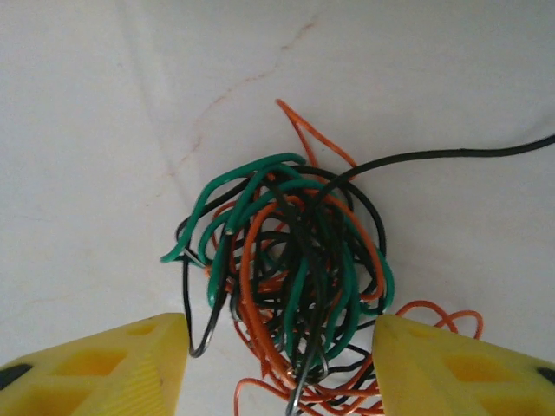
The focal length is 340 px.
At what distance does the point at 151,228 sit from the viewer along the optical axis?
15.9cm

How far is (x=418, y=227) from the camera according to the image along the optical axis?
0.417 ft

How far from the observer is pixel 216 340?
0.526ft

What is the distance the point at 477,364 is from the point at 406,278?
63 millimetres

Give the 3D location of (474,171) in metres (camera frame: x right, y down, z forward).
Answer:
(0.070, -0.013, 0.119)

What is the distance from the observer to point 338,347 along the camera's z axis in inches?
4.40

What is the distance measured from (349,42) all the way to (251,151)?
0.178ft

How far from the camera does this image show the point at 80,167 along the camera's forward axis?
6.42 inches

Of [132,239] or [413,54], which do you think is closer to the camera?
[413,54]

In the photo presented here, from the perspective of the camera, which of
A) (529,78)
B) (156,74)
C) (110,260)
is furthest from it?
(110,260)

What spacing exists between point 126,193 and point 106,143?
0.025m

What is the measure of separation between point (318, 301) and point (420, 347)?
3.2 centimetres

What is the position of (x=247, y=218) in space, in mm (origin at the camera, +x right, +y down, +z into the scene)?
(-9, 3, 110)

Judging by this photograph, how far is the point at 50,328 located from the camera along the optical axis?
189mm

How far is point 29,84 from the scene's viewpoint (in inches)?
6.38

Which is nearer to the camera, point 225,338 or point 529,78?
point 529,78

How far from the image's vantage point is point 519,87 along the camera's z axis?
0.363 feet
